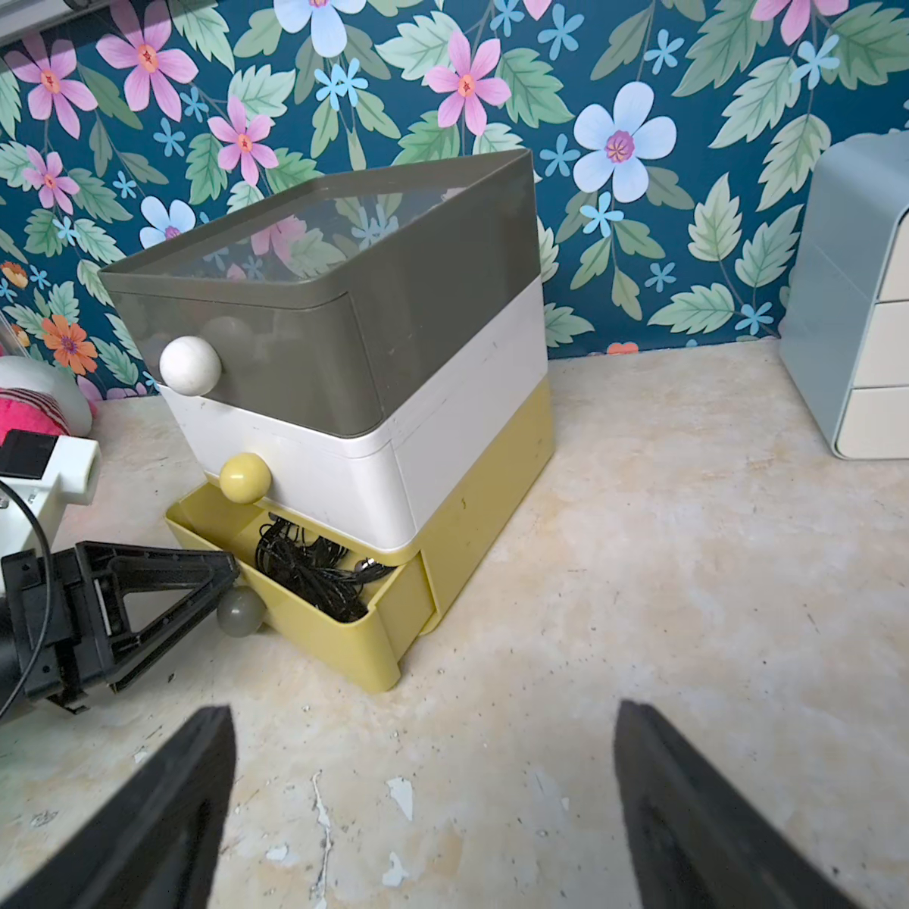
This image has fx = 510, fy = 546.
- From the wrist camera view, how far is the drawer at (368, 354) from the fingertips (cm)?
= 15.4
